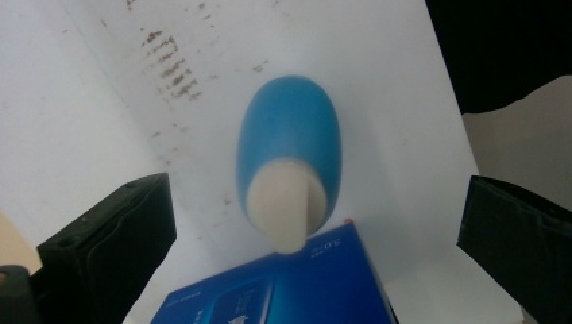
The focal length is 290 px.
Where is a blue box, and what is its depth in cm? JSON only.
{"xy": [312, 286], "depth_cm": 25.7}
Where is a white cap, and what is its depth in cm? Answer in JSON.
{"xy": [286, 203], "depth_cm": 11.1}
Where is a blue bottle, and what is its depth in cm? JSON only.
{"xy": [289, 164], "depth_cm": 11.8}
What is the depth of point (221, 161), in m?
0.31
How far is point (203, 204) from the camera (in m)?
0.32
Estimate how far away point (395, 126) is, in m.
0.29
